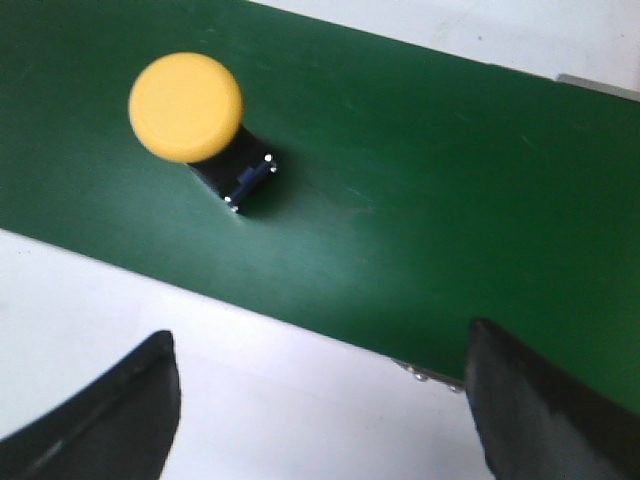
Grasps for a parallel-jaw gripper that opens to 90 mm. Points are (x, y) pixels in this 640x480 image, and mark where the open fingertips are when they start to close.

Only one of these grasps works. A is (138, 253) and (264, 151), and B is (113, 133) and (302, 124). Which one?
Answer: B

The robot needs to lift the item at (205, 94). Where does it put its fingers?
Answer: [[141, 180], [271, 91]]

